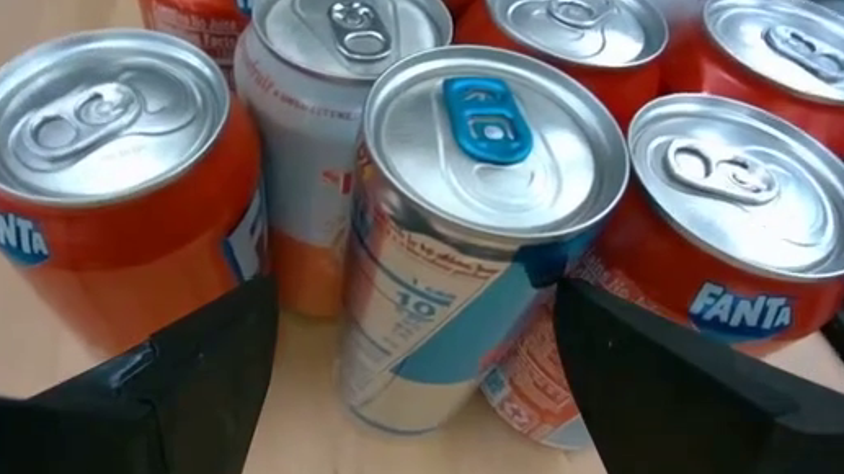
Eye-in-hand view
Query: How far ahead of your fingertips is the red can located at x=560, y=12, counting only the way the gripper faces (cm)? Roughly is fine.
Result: 7 centimetres
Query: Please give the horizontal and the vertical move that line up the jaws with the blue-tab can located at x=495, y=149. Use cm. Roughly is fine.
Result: 2 centimetres to the right, then 3 centimetres up
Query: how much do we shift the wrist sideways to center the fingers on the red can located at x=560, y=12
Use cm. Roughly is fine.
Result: 5 centimetres to the right
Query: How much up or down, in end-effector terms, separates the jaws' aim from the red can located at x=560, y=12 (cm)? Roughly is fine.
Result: 6 centimetres up
